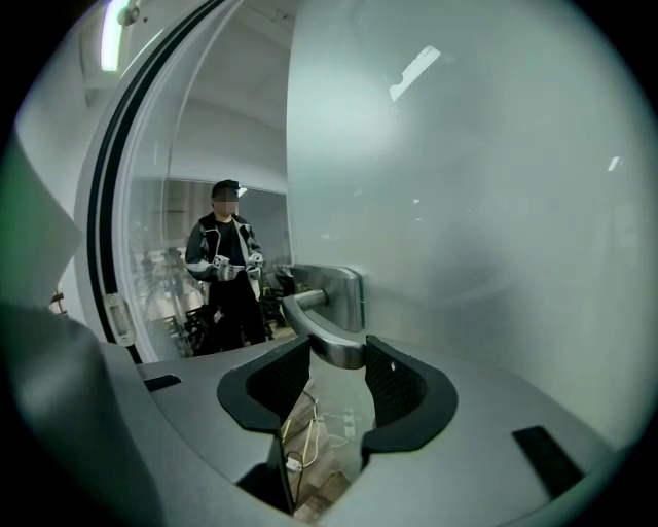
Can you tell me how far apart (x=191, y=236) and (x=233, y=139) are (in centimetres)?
224.9

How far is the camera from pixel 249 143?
2115mm

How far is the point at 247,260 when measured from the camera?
99.8 cm

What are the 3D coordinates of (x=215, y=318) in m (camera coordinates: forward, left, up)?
(0.897, 0.813, -0.403)

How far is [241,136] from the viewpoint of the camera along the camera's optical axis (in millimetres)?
1969

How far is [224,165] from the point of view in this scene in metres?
1.925

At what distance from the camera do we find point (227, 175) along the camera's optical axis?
6.574ft

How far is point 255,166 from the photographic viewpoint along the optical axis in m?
2.308

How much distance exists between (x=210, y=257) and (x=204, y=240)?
0.390 ft

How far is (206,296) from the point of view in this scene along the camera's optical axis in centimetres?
87.4

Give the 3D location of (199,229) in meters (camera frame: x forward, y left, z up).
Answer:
(0.819, 0.857, 0.206)

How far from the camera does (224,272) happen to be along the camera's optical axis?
2.709 feet

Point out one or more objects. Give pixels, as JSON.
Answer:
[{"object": "door handle", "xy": [337, 351]}]

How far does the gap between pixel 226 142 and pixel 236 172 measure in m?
0.533
